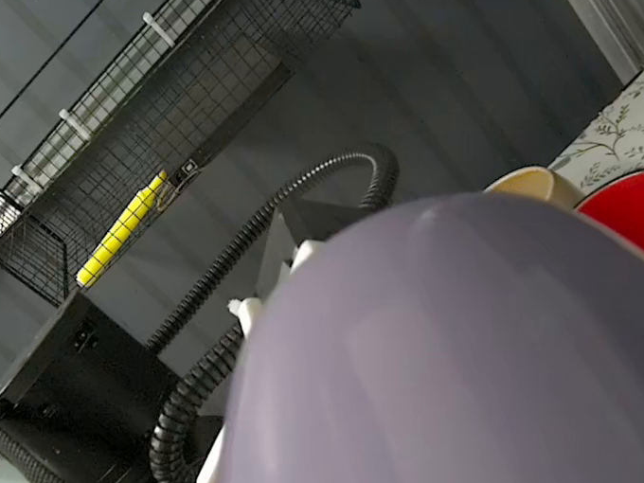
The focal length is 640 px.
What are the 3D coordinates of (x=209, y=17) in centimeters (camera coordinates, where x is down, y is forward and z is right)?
(-21.1, 65.8, -11.8)

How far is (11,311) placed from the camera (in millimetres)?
693

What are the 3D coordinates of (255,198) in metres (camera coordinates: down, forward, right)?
(-0.044, 0.723, -0.080)

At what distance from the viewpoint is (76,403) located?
21.3 centimetres

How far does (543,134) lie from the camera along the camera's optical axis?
2.551ft

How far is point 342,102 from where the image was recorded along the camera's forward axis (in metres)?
0.720

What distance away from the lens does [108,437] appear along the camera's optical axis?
0.715 ft

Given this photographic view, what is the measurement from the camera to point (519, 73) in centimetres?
75.6

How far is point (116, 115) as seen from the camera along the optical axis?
650 mm

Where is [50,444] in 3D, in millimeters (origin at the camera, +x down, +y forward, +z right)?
(67, 212, -96)

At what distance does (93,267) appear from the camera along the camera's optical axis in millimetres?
549

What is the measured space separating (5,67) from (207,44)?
208 mm

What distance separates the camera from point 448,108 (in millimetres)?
747
